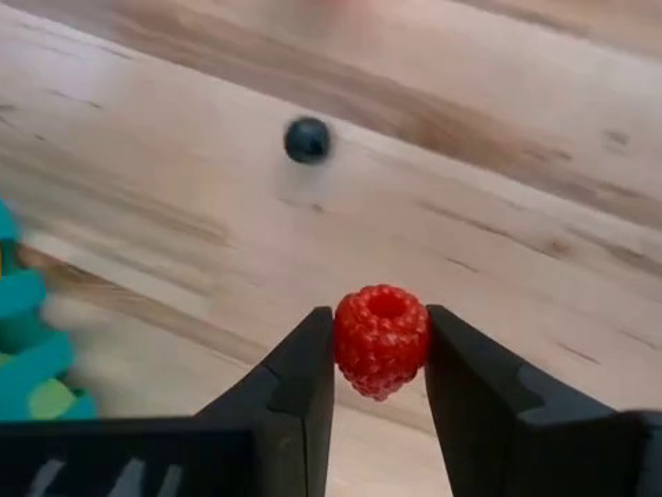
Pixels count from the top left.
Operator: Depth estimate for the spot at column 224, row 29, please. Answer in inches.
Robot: Around 5.9 inches.
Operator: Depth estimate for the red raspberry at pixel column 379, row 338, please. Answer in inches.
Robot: Around 3.7 inches.
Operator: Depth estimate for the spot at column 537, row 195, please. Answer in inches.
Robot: Around 5.5 inches.
